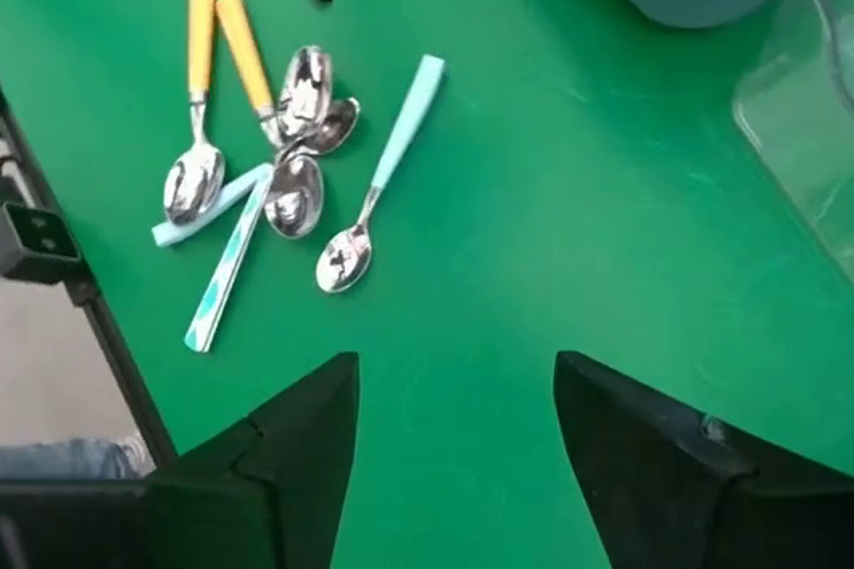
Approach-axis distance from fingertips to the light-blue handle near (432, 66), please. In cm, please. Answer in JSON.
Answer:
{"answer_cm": 24.6}
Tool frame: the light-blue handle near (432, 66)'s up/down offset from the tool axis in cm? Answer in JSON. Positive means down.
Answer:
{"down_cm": -6.7}
